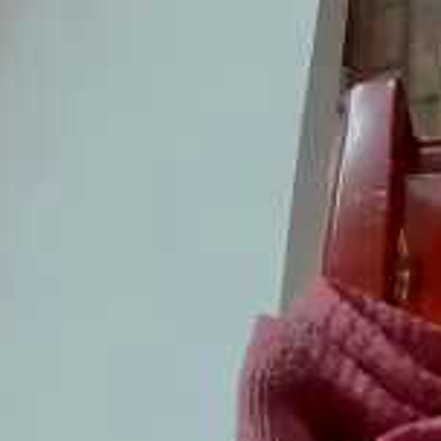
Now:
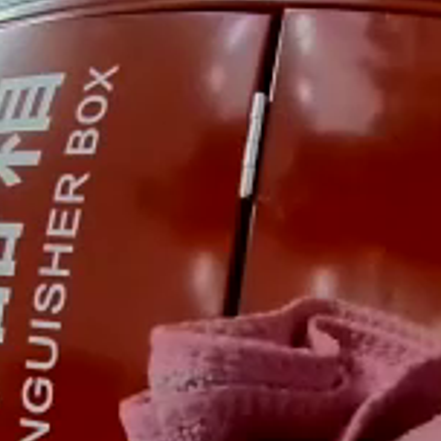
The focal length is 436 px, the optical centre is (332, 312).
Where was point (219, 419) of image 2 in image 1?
moved
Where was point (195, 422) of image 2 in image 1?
moved
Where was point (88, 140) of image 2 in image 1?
out of view
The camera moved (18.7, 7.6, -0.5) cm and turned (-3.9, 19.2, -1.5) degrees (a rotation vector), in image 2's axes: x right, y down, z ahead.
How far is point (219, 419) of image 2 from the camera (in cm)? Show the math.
In image 1: it moved, so can't triangulate
Depth ≈ 9.2 cm
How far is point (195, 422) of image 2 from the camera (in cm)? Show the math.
In image 1: it moved, so can't triangulate
Depth ≈ 9.1 cm
